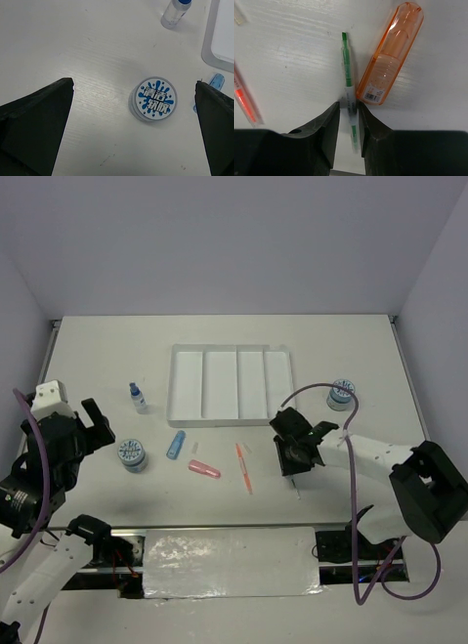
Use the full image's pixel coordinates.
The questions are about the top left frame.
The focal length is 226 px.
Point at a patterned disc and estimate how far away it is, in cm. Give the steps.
Location: (155, 99)
Opposite edges: (133, 98), (176, 98)
Span in the image = 176 - 133 = 43 px
True span ≈ 6.2 cm
Distance from the camera = focal length * true span / span in the image = 226 * 6.2 / 43 = 32.6 cm
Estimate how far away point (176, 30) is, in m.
0.430
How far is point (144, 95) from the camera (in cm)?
31.9
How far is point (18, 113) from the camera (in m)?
0.087
